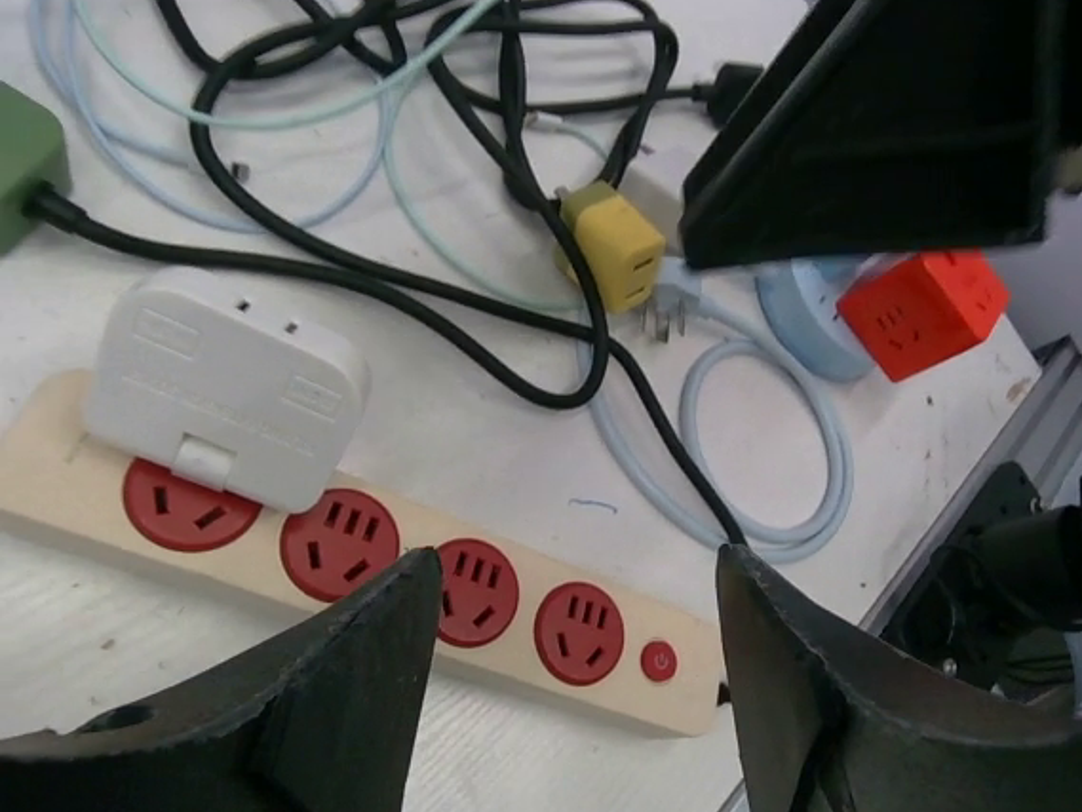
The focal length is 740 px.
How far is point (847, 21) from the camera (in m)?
0.15
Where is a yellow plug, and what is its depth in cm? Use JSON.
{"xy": [622, 246], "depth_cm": 31.4}
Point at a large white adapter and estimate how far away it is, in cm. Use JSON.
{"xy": [221, 388], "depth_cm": 19.2}
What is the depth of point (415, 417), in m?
0.29
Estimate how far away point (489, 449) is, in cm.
30.4
